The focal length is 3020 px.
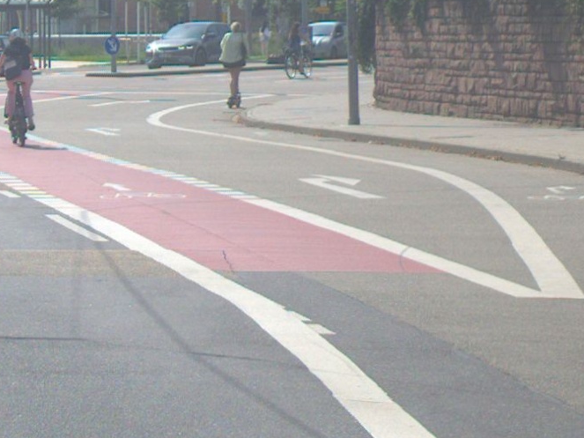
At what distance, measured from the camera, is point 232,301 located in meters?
17.0

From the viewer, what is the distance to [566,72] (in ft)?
157

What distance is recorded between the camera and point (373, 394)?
518 inches

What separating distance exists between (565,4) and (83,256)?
2861 cm

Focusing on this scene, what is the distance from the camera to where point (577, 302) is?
17.8 metres

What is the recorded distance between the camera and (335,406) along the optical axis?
12.7 meters

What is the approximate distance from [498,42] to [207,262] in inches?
1285

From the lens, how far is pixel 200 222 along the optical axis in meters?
23.1

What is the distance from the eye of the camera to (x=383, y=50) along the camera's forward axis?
1984 inches

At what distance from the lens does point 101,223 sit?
2294cm

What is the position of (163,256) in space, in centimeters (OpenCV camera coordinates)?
(-85, 25, 1998)

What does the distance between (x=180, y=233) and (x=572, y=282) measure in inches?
155

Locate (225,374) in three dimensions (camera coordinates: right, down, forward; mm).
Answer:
(-302, 700, 13687)

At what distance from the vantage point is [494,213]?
82.1 ft

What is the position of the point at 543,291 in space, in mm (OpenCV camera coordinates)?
(1521, 434, 18518)
